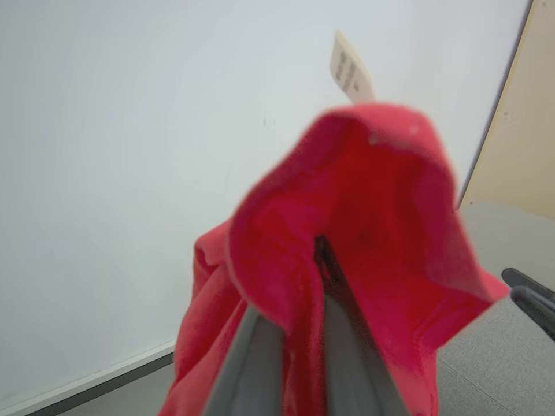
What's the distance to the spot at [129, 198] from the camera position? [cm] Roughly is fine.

52 cm

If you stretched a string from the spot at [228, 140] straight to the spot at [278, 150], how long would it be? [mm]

137 mm

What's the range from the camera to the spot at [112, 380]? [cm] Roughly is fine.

62 cm

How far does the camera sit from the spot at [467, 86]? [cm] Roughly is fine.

114 cm

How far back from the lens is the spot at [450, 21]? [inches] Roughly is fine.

35 in

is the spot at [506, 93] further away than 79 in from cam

No

